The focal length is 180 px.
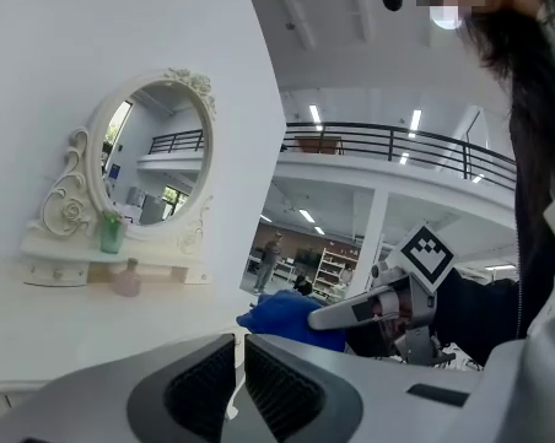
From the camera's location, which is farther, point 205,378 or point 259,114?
point 259,114

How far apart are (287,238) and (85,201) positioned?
5.667 meters

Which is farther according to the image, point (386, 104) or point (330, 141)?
point (386, 104)

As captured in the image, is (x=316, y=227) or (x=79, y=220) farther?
(x=316, y=227)

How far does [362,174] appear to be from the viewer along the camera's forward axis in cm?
297.0

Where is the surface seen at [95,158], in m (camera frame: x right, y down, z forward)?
(-0.510, -0.200, 0.372)

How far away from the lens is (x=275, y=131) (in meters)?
1.368

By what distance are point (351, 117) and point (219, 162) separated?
5.257 m

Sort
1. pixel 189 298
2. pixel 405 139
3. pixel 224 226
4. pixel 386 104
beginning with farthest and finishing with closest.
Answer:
pixel 386 104 > pixel 405 139 > pixel 224 226 > pixel 189 298

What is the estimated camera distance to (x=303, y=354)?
0.248ft

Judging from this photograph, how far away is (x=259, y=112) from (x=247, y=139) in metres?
0.231

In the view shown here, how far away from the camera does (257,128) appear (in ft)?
3.671

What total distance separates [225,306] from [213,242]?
0.416 meters

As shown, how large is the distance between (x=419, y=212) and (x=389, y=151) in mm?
1187

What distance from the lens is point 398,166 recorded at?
2735mm

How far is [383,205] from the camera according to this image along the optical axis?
8.959ft

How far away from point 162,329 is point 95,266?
272 millimetres

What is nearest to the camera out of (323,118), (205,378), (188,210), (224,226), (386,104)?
(205,378)

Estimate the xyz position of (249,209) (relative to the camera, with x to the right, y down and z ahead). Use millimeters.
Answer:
(-186, -86, 1250)

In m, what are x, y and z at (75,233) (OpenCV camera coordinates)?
(-0.581, 0.018, 0.351)

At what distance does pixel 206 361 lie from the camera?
0.214 ft

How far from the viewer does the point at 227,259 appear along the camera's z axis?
1.121 m

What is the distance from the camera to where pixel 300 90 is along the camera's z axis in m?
4.229
